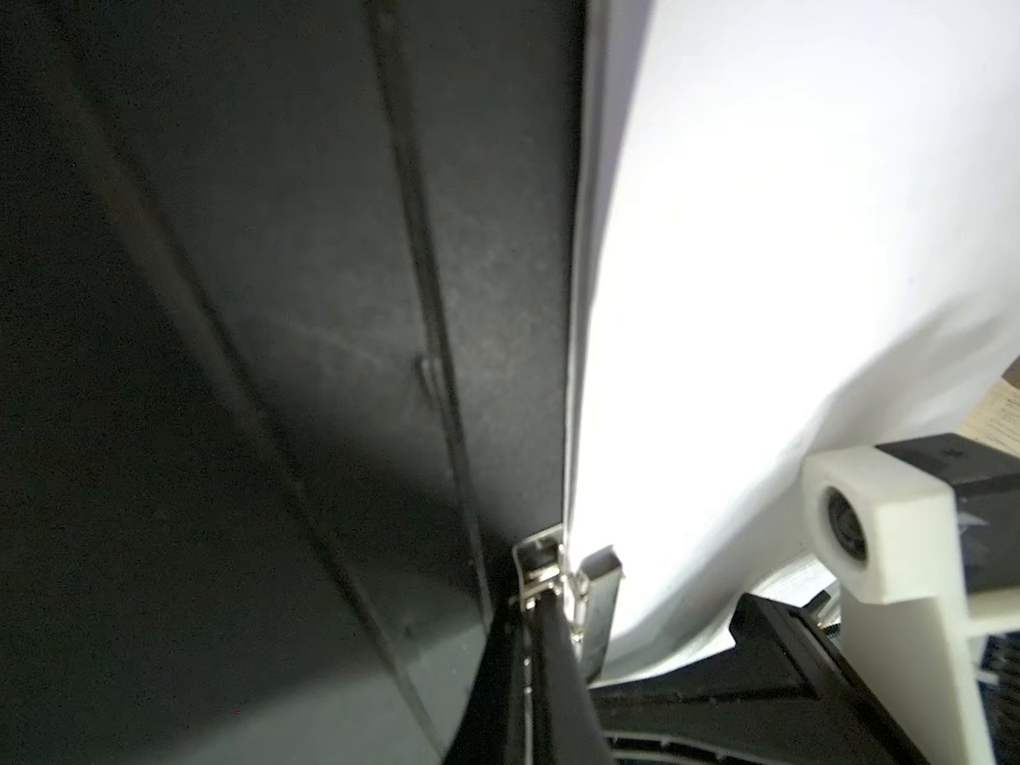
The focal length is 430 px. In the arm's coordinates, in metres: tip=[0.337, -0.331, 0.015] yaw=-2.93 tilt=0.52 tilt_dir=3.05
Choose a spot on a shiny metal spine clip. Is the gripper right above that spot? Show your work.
Shiny metal spine clip: at (539, 563)
Where the gripper would land: (529, 598)
Offset right in the picture ≈ 0.004 m
Offset up in the picture ≈ 0.008 m
Picture right, in the arm's axes = (cos(yaw), sin(yaw)) = (cos(-2.93), sin(-2.93)) = (-0.978, -0.210)
Picture up, in the arm's axes = (-sin(yaw), cos(yaw)) = (0.210, -0.978)
Move = offset right · picture right + offset up · picture up = 0.004 · (-0.978, -0.210) + 0.008 · (0.210, -0.978) = (-0.002, -0.009) m
Target = tip + move = (0.337, -0.331) + (-0.002, -0.009) = (0.335, -0.340) m
Distance to move = √((-0.002)² + (-0.009)²) = 0.009 m
Lined up (within 0.02 m)? 0.009 < 0.02, so yes
